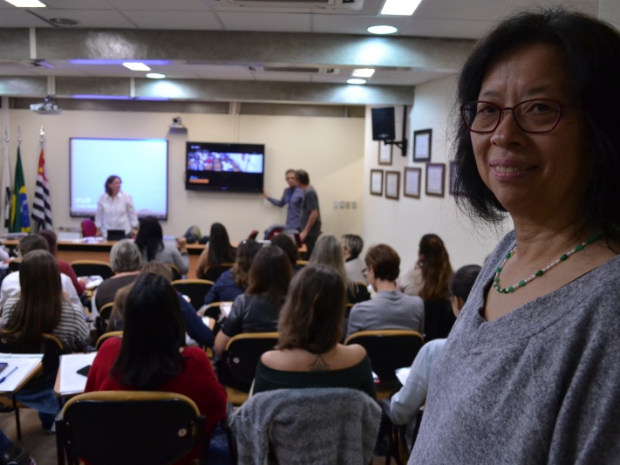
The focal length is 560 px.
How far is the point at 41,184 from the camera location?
10.3m

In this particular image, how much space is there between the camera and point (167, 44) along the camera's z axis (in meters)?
4.93

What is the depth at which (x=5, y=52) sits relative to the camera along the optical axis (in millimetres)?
5104

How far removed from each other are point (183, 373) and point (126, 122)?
9029mm

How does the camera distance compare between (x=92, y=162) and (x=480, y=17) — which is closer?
(x=480, y=17)

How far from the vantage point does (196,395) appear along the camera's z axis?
2330mm

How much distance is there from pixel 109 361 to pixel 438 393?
5.83 ft

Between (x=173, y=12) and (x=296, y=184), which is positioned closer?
(x=173, y=12)

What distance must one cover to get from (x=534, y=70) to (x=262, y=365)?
5.65 ft

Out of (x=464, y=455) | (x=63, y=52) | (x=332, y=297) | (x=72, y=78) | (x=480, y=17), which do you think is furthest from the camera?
(x=72, y=78)

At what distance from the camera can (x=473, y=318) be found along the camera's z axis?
87cm

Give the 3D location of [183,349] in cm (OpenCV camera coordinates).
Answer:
(-55, 51, 242)

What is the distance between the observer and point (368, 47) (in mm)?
4957

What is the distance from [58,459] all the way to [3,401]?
3.25ft

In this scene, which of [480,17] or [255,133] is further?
[255,133]

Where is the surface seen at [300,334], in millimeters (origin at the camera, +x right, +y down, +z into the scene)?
(-39, 413, 2254)

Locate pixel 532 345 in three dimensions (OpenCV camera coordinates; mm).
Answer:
(266, 136, 669)

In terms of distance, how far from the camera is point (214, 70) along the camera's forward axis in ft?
23.2

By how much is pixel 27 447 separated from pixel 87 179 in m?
7.83

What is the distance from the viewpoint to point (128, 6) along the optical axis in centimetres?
415

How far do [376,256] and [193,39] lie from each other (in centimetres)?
272

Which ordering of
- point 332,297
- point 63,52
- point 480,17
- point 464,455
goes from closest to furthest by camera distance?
point 464,455
point 332,297
point 480,17
point 63,52

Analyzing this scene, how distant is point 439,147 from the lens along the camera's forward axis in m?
6.26
